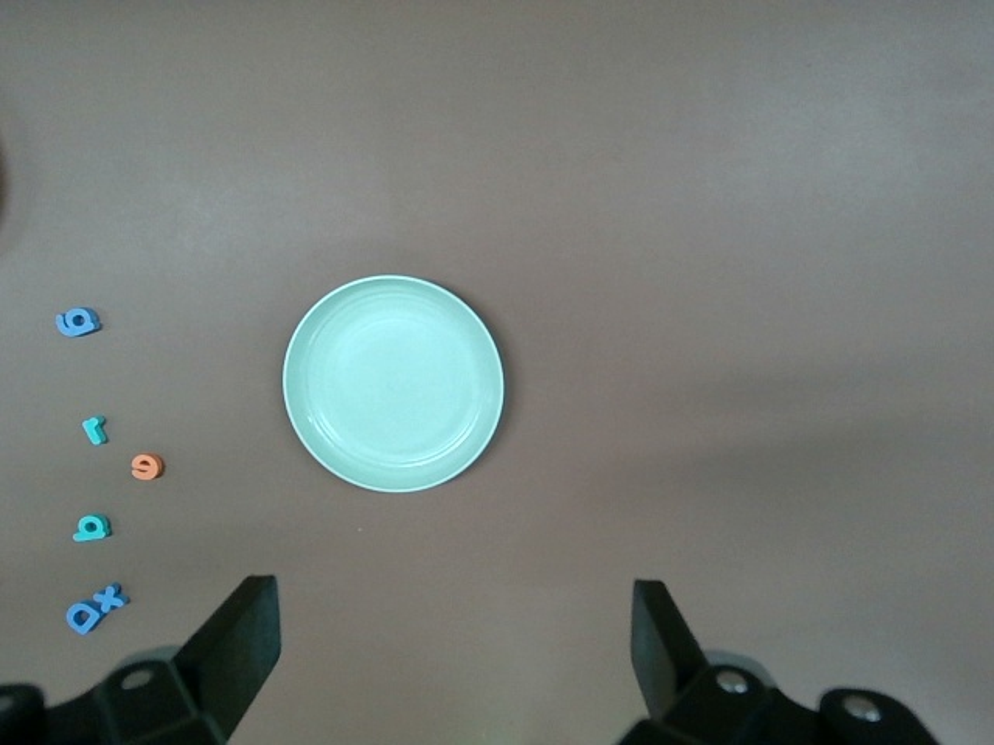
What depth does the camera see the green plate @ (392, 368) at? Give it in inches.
22.0

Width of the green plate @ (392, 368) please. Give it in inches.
7.8

